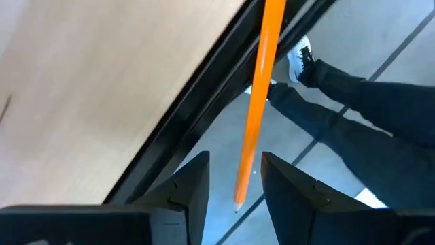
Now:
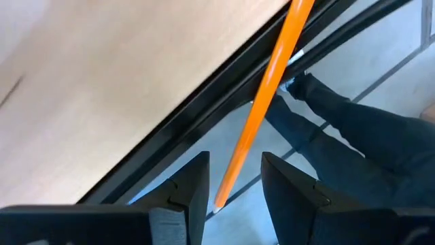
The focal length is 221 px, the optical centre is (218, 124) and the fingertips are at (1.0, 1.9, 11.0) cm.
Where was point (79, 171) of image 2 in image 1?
[88, 183]
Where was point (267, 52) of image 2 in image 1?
[255, 30]
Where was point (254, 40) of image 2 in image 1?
[237, 20]
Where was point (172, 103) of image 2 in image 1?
[162, 108]
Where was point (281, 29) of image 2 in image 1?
[264, 8]
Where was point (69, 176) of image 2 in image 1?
[79, 188]
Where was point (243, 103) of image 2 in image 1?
[238, 92]
